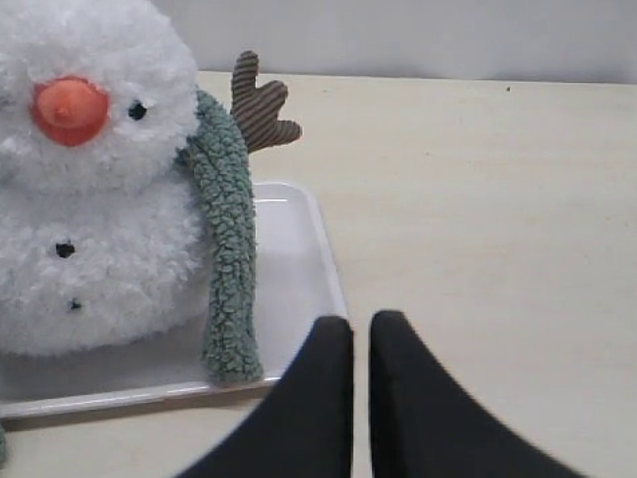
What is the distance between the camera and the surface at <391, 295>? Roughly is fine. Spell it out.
forty-one centimetres
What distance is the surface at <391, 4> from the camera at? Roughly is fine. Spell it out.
sixty-six centimetres
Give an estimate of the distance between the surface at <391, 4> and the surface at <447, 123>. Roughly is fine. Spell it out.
fifteen centimetres
